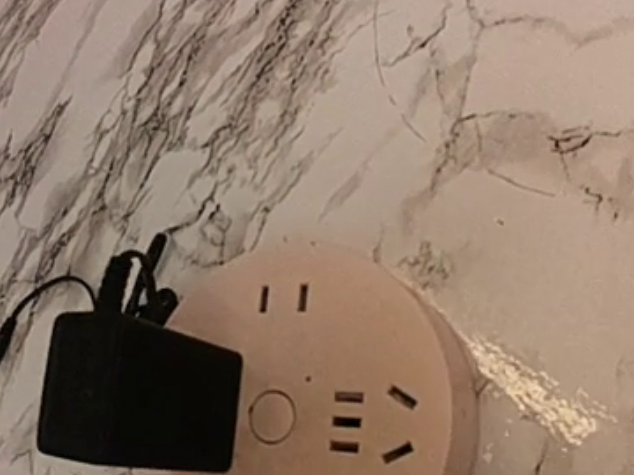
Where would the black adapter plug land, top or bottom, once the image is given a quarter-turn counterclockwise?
bottom
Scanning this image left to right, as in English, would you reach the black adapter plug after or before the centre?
before
